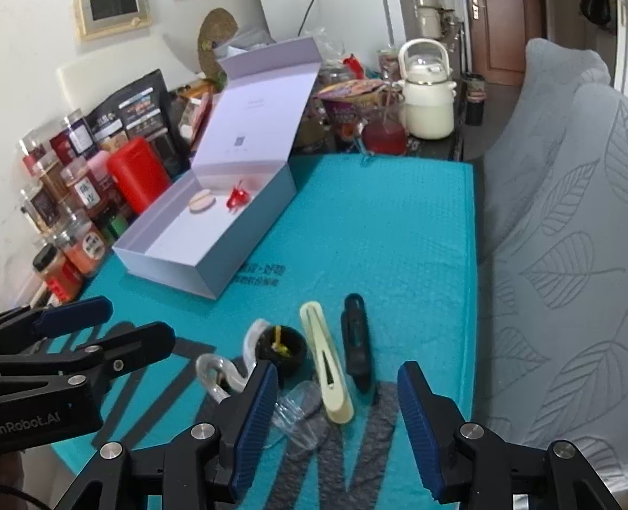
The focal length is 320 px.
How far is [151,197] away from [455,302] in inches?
23.09

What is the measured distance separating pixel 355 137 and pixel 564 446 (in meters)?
0.49

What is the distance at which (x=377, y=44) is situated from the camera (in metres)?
0.93

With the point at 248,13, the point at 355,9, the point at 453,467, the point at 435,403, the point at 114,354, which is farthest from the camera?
the point at 248,13

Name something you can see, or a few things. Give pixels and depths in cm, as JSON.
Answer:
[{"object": "cream clip", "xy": [325, 361], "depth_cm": 27.1}]

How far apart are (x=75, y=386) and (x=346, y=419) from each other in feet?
0.70

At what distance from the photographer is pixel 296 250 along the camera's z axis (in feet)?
1.34

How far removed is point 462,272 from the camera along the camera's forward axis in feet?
1.03

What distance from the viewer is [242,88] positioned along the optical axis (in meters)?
0.58

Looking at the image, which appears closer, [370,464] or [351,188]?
[370,464]

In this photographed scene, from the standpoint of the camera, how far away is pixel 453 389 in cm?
23.1

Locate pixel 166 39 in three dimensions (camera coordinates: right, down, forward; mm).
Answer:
(-446, -651, 731)

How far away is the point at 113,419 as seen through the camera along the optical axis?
28.4 cm

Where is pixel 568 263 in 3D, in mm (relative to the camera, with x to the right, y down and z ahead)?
(288, 3, 284)

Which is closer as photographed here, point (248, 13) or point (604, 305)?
point (604, 305)

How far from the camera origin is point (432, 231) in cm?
36.9

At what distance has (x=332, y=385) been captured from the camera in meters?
0.24

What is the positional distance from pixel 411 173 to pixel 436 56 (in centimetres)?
26.3
